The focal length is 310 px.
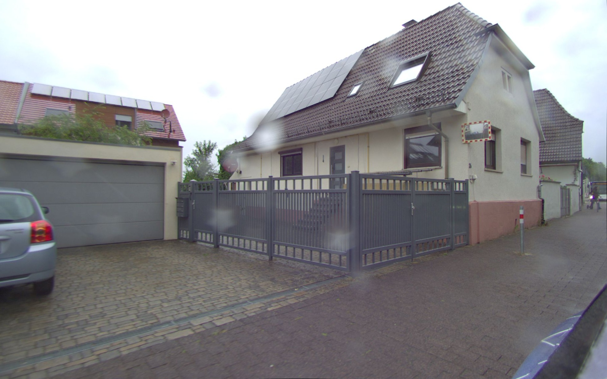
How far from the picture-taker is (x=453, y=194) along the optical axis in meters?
7.48

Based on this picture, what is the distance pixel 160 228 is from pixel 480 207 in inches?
354

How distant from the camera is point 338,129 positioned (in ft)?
36.4

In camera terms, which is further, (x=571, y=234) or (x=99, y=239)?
(x=571, y=234)

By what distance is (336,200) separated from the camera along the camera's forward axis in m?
5.52

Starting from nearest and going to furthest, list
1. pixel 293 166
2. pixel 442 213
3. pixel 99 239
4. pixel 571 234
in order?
pixel 442 213, pixel 99 239, pixel 571 234, pixel 293 166

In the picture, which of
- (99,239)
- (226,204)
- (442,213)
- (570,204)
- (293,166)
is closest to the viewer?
(442,213)

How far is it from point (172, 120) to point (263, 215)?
26937 millimetres

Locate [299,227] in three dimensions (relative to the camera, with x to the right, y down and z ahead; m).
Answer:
(0.00, 0.77, 6.06)

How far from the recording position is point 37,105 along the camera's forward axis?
79.7ft

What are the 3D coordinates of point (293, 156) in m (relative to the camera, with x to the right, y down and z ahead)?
(-0.34, -1.53, 16.84)

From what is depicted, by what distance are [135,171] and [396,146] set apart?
795 centimetres

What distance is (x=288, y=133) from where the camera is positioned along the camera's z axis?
14.7 metres

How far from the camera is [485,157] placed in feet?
29.6

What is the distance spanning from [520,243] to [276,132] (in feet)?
37.7

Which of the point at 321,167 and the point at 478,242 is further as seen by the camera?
the point at 321,167

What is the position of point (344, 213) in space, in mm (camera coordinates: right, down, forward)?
(767, 461, 5329)

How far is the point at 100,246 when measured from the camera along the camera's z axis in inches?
316

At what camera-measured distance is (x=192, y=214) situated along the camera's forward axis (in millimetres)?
8793

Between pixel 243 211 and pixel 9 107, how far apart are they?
2624cm

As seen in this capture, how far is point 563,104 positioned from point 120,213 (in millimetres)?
30732

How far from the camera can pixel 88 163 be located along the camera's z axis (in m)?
8.17
